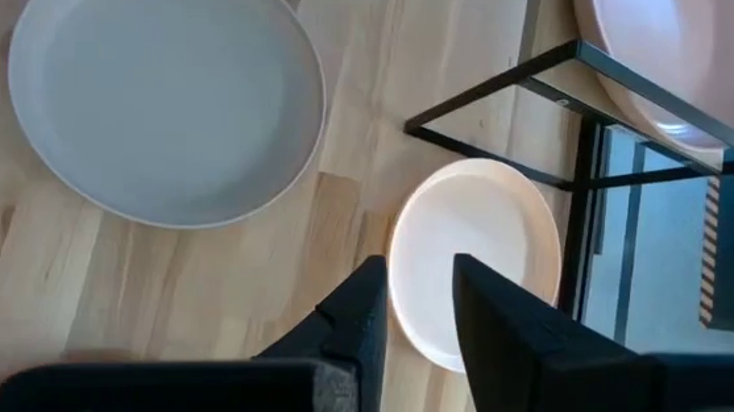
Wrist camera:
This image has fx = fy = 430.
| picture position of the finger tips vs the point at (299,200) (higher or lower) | lower |
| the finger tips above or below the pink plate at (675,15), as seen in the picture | below |
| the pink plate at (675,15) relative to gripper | 196 millimetres right, 73 millimetres up, 233 millimetres forward |
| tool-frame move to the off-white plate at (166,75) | 159 millimetres left, 33 millimetres up, 206 millimetres forward |
